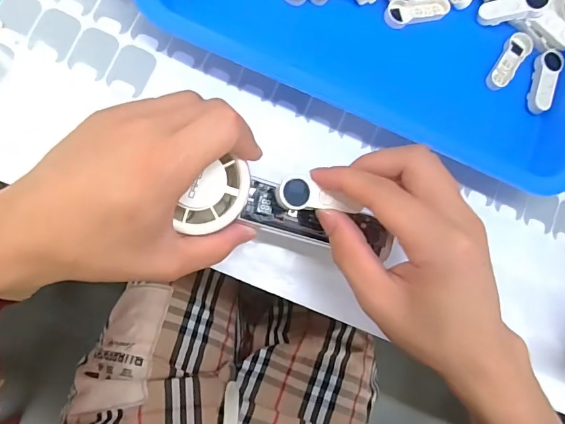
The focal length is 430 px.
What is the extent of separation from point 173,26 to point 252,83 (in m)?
0.062

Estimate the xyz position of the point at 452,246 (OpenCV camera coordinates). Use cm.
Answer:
(7.7, 1.6, 19.3)

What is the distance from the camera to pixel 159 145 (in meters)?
0.193

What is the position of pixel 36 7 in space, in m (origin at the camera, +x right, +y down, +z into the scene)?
(-0.160, -0.133, 0.283)

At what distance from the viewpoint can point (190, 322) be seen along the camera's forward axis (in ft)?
1.509

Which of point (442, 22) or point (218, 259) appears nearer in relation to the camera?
point (218, 259)

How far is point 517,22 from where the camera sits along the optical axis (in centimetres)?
33.0

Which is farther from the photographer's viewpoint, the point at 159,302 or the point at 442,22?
the point at 159,302

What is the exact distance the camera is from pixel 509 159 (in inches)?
12.18

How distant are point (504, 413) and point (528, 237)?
0.156 m

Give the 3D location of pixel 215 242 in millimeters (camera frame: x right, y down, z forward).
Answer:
(-36, 16, 236)

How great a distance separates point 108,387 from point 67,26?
1.089 ft

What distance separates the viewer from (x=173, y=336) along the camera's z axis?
1.470 feet

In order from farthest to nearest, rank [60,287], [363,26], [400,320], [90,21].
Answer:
[60,287], [363,26], [90,21], [400,320]

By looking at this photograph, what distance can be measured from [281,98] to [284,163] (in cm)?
4.8

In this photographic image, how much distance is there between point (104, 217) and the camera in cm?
19.2

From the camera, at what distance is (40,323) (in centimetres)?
89.4

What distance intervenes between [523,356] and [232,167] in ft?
0.629

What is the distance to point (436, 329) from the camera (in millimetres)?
205

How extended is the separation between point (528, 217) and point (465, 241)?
6.53 inches

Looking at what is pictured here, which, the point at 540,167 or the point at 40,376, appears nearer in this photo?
the point at 540,167

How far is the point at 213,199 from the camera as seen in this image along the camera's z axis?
0.231 meters

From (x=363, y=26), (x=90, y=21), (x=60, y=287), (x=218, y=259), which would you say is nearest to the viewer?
(x=218, y=259)
